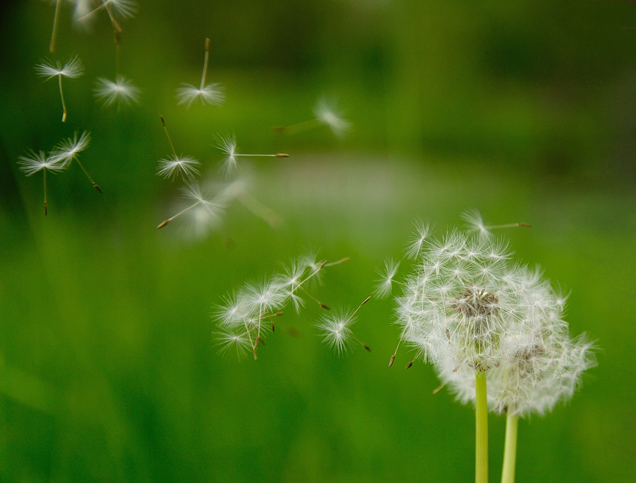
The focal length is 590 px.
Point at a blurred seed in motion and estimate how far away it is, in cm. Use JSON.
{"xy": [203, 88], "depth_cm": 13.8}
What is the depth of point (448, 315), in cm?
12.6
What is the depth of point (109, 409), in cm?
20.6
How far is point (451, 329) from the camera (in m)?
0.12
